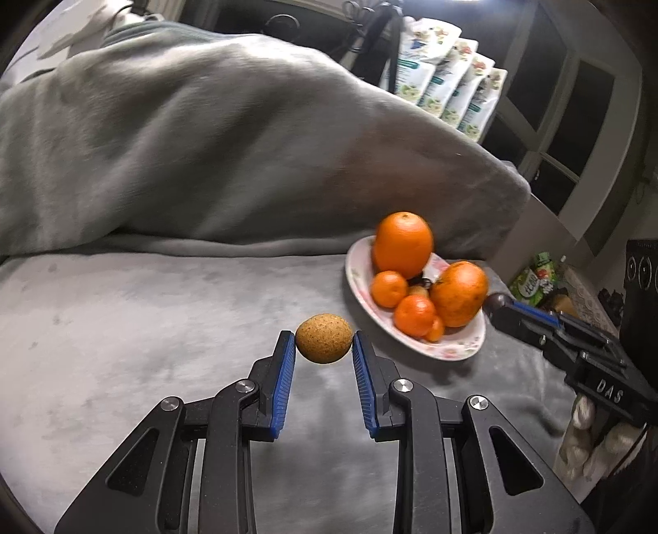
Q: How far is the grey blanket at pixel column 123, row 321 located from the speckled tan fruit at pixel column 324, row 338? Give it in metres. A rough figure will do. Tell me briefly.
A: Estimated: 0.16 m.
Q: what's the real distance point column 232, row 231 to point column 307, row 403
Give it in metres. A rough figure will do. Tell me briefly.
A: About 0.18 m.
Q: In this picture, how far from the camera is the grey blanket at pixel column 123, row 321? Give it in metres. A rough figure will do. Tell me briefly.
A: The depth is 0.15 m.
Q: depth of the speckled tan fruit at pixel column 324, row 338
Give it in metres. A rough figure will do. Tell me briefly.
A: I'd estimate 0.11 m.
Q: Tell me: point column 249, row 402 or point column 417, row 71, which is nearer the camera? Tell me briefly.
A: Point column 249, row 402, I think.
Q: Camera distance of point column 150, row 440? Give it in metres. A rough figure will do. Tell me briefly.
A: It's about 0.05 m away.
